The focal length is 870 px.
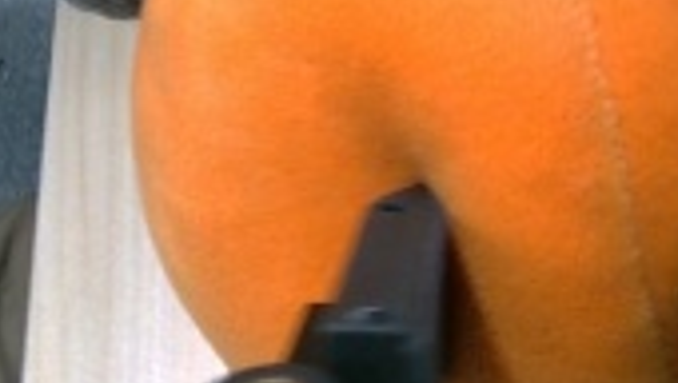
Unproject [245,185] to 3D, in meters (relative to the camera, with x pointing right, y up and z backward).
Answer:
(-0.011, 0.001, -0.109)

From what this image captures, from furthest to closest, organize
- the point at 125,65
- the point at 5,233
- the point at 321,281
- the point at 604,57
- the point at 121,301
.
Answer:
the point at 5,233 → the point at 125,65 → the point at 121,301 → the point at 321,281 → the point at 604,57

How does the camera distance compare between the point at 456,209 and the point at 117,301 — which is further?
the point at 117,301

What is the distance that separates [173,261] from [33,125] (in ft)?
3.974

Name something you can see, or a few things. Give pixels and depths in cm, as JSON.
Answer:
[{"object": "orange plush", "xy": [496, 73], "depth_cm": 8.5}]

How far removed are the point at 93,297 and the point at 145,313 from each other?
0.62 inches

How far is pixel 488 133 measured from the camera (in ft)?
0.285

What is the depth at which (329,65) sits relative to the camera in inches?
3.78

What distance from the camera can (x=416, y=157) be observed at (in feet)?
0.311

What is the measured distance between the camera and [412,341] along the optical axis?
0.072 m

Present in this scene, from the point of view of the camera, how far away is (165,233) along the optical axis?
12.6 centimetres

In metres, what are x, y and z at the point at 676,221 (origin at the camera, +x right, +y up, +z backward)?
(0.035, -0.003, -0.085)

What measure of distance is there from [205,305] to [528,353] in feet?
0.176

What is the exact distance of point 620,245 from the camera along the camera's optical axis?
86 millimetres

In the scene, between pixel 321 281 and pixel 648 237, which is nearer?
pixel 648 237

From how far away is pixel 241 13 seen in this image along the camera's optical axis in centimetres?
9.9

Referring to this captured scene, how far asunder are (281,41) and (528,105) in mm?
29

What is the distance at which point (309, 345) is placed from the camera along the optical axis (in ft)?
0.252
